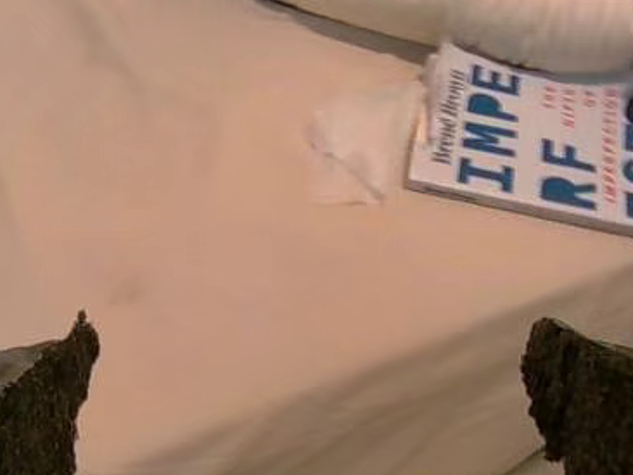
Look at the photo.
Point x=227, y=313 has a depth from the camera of 47.3 centimeters.
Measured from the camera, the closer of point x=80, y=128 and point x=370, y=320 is point x=370, y=320.
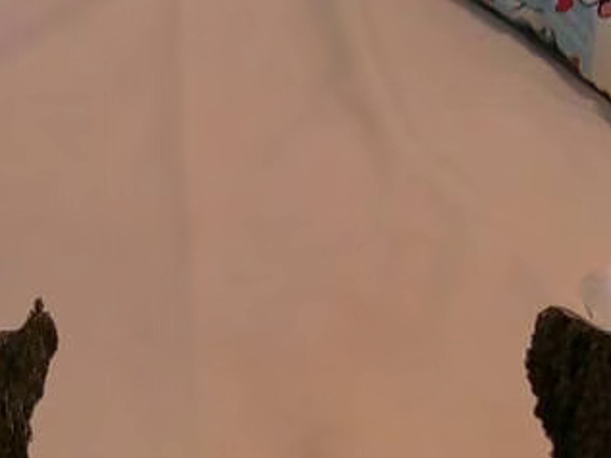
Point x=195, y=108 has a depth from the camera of 51.8 centimeters.
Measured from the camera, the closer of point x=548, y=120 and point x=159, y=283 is point x=159, y=283.
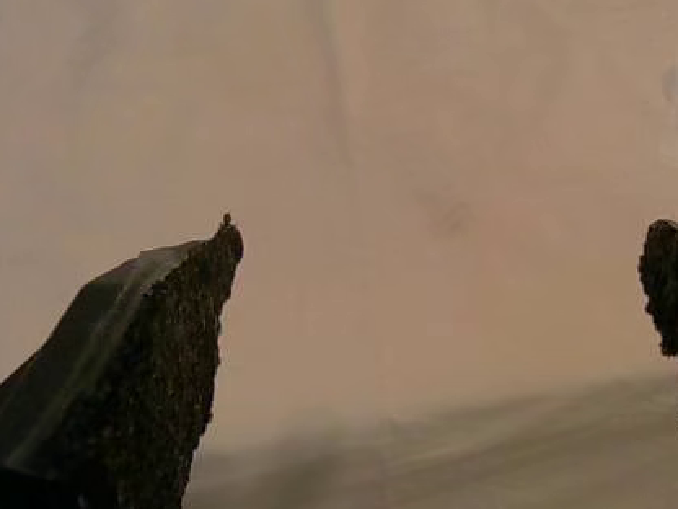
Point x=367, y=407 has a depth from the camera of 39.0 centimeters.
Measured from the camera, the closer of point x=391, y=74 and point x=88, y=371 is point x=88, y=371.
